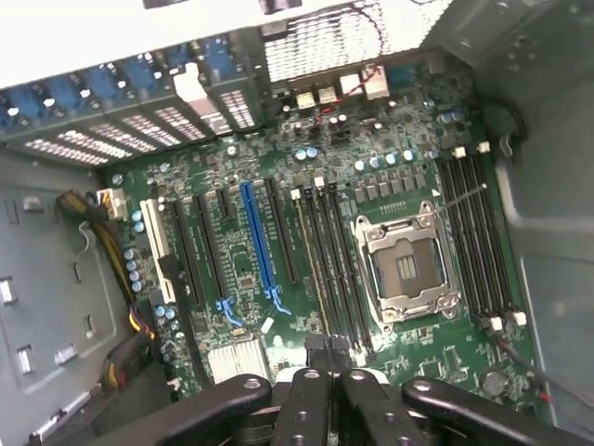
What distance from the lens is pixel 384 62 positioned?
0.278m

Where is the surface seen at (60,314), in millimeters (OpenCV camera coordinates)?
(-149, 55, 230)

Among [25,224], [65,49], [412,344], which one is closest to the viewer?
[65,49]

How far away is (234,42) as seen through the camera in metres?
0.189

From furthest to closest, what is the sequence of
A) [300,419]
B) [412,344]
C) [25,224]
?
[412,344] > [25,224] > [300,419]

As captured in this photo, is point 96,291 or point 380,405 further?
point 96,291

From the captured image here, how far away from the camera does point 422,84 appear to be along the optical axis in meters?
0.309

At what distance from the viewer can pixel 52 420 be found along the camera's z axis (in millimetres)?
200

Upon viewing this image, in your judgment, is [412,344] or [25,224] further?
[412,344]

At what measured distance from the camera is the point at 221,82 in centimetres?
20.1

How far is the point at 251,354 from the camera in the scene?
1.006ft

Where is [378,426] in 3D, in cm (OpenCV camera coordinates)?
(1.7, 4.1, 7.5)

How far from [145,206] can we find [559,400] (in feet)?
1.236

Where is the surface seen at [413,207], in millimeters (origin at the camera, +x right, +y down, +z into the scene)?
(100, -17, 312)

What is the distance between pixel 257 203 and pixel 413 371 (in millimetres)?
198

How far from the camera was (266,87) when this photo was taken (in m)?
0.275

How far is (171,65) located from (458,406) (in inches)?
7.86

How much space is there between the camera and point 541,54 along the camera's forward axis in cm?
22.9

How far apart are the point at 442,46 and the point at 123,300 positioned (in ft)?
1.045

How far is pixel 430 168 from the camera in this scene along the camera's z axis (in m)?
0.311

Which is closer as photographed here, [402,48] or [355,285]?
[402,48]

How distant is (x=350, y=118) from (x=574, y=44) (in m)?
0.153

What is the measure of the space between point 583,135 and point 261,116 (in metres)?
0.212
